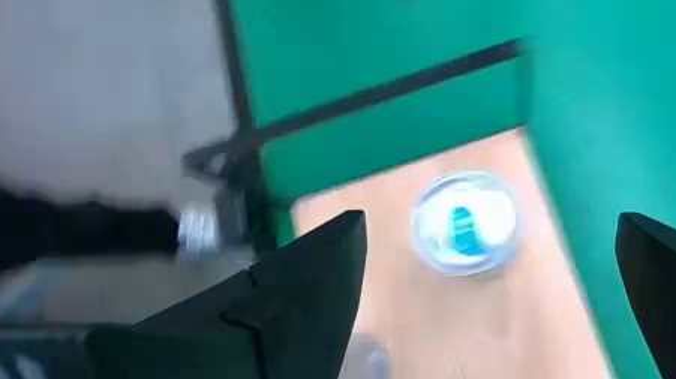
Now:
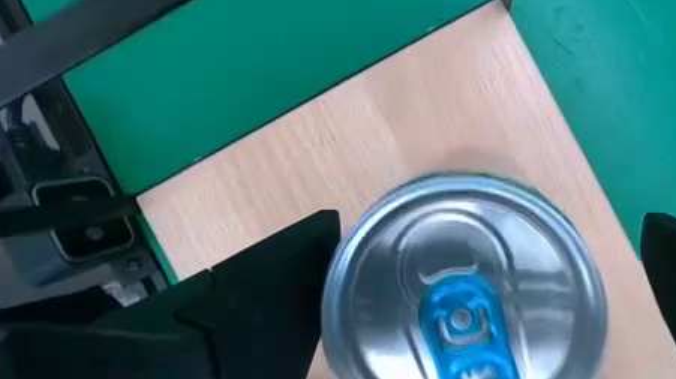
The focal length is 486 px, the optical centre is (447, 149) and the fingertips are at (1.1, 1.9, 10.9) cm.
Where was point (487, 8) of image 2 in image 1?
[515, 131]
